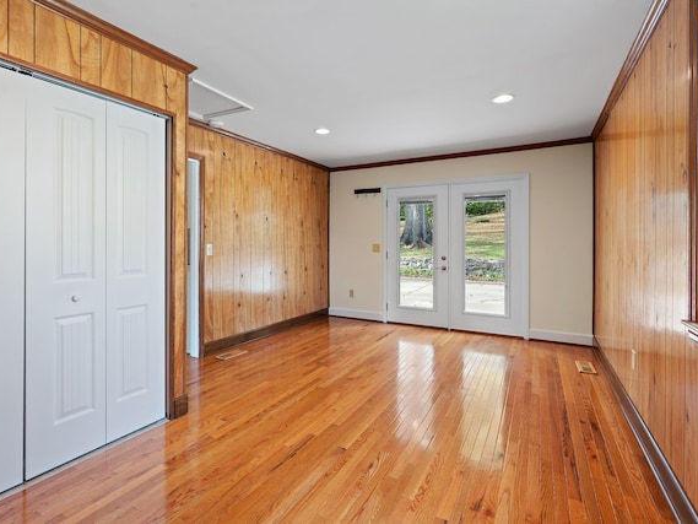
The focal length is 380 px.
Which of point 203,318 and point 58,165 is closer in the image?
point 58,165

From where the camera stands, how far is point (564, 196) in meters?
4.69

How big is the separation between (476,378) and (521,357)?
953 millimetres

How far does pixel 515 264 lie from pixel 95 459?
4.68 m

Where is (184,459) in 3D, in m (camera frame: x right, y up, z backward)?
(-0.92, -1.10, -2.12)

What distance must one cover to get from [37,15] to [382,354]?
3780mm

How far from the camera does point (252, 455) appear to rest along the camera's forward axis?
2168mm

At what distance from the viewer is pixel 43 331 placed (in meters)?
1.95

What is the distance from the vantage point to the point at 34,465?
6.27ft

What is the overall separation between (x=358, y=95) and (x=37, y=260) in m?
2.56

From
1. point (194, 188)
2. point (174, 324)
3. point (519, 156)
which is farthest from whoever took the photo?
point (519, 156)

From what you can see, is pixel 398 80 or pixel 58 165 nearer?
pixel 58 165

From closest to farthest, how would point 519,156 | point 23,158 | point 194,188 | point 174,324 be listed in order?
1. point 23,158
2. point 174,324
3. point 194,188
4. point 519,156

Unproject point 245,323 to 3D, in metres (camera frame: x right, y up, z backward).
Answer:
(-1.27, -0.75, -4.68)

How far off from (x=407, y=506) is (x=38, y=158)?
2.48 metres

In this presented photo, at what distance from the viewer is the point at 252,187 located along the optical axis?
4753 mm

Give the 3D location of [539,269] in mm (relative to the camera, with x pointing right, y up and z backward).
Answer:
(2357, -91, -4849)

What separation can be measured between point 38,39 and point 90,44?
266 mm

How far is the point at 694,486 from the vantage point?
1.60 meters

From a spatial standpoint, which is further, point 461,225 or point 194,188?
point 461,225

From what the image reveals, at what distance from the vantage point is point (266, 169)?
4.99m

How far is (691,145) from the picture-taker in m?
1.67

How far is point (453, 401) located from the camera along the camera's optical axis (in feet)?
9.72
